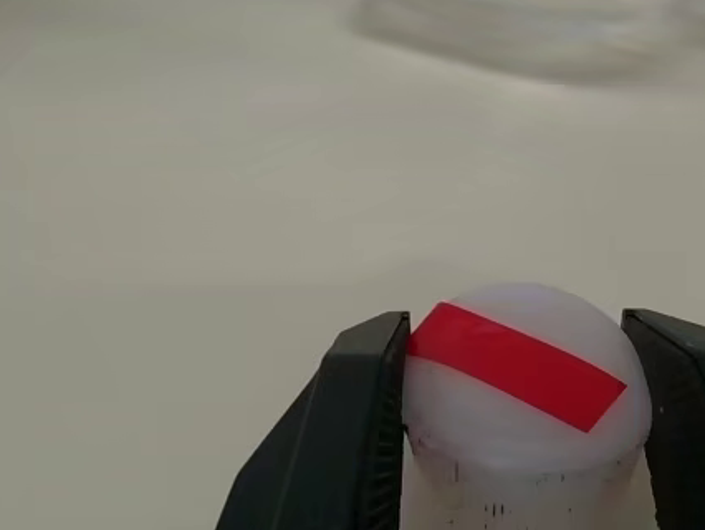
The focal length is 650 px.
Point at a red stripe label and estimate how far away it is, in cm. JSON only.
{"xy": [508, 360], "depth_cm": 8.2}
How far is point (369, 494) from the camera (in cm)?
6.4
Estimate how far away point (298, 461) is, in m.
0.065
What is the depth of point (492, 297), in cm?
9.2
